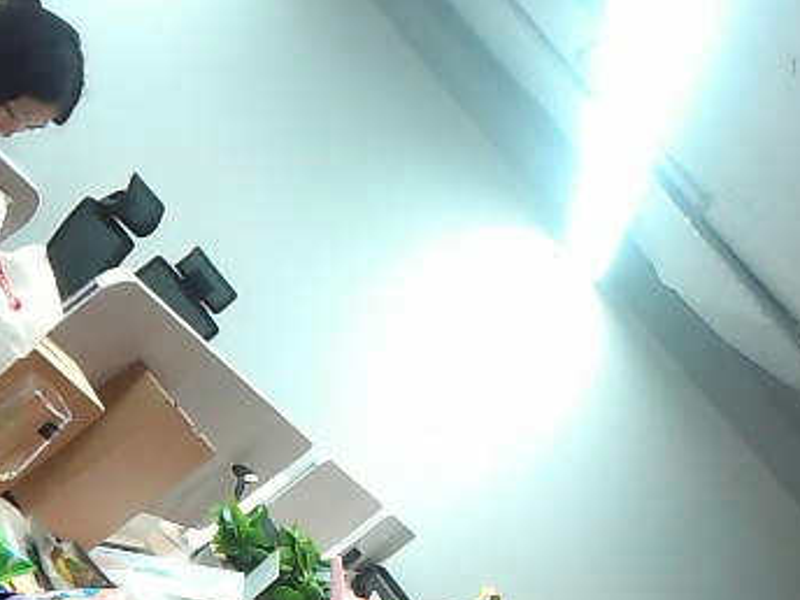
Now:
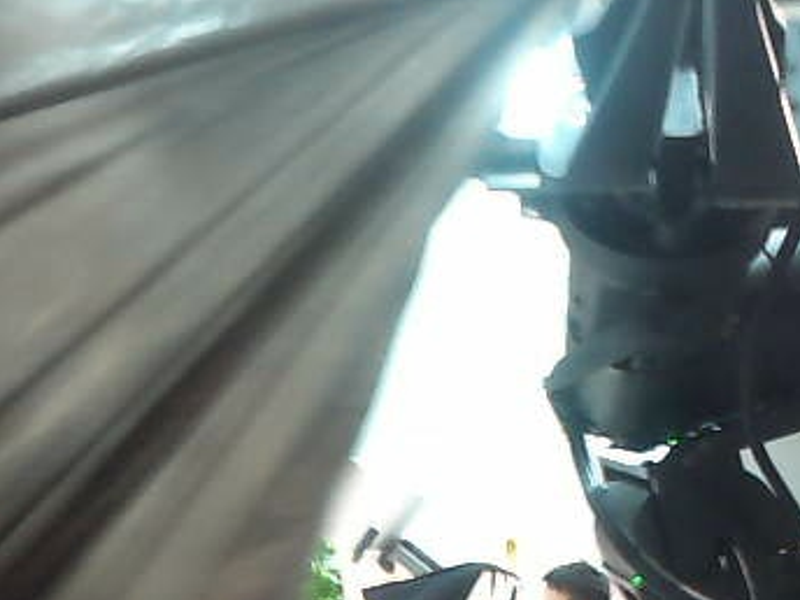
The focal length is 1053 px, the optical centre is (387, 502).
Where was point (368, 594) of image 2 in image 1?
out of view
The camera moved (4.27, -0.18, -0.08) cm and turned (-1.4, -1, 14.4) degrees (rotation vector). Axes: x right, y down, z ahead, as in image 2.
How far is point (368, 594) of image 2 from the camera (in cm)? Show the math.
Match in image 1: out of view, so can't triangulate
Depth ≈ 207.3 cm
